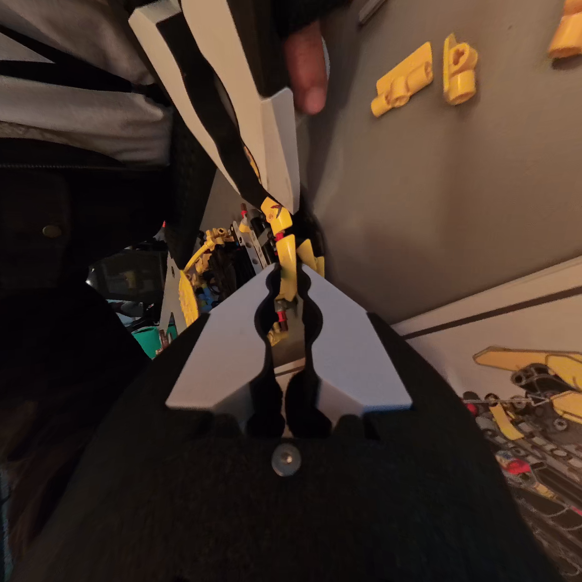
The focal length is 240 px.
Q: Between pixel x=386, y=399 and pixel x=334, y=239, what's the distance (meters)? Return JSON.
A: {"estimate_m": 0.108}
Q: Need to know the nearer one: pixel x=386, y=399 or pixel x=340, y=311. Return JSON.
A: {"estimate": "pixel x=386, y=399"}
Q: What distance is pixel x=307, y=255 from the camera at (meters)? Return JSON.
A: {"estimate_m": 0.150}
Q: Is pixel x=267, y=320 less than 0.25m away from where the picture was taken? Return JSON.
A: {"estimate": true}
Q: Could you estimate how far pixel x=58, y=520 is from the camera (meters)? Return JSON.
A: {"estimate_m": 0.045}
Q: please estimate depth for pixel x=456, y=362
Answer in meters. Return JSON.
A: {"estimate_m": 0.101}
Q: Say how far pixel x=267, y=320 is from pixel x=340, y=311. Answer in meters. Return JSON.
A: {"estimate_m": 0.031}
